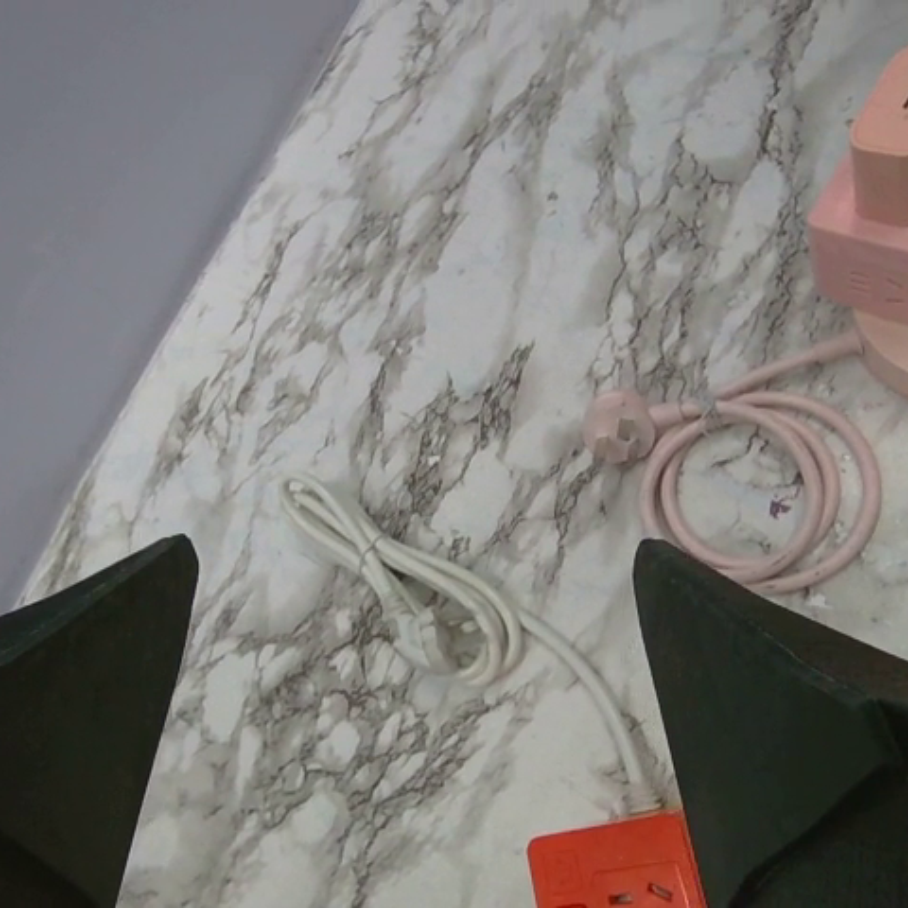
1. Current distance from fingertips to the orange block-shaped power strip @ x=636, y=861?
A. 0.055m B. 0.096m C. 0.169m D. 0.298m
C
